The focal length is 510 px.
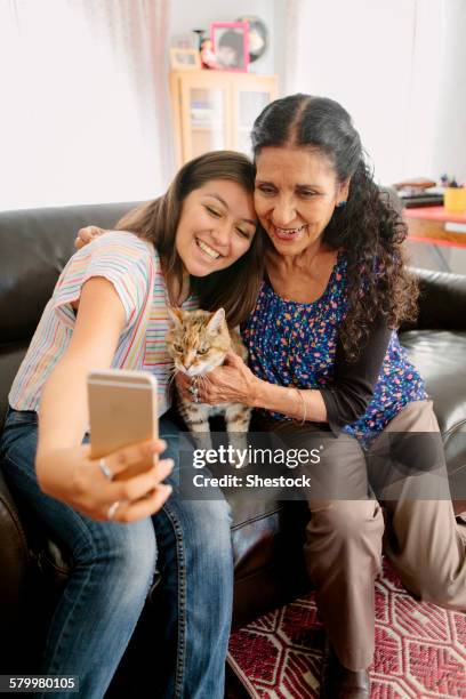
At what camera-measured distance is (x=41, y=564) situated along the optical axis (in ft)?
3.03

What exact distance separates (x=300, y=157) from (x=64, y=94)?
289 cm

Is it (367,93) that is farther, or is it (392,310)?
(367,93)

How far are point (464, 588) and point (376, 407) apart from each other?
43 cm

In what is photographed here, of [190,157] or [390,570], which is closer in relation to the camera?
[390,570]

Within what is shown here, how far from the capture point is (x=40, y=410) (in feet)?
2.25

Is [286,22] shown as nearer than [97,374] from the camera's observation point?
No

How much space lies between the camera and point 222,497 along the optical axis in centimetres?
104

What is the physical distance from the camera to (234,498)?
1.09 metres

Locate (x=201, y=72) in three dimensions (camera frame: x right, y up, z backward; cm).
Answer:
(-22, 191, -350)

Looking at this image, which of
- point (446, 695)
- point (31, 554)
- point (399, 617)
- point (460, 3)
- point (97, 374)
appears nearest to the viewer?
point (97, 374)

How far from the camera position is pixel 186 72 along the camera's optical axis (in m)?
3.46

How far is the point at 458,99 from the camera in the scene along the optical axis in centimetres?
312

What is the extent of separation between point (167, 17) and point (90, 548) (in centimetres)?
375

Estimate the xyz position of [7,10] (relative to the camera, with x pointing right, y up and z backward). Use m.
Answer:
(-1.35, 2.03, -3.04)

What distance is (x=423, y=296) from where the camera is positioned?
1.95 metres

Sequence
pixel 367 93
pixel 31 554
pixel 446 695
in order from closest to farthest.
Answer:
pixel 31 554 → pixel 446 695 → pixel 367 93

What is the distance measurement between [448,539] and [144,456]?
0.86 m

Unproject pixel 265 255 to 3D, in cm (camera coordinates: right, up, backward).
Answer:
(8, 23, -126)

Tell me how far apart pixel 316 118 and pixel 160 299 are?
0.49 meters

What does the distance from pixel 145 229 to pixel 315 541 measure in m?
0.77

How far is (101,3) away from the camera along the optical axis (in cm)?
323

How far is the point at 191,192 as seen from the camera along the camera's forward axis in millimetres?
1109
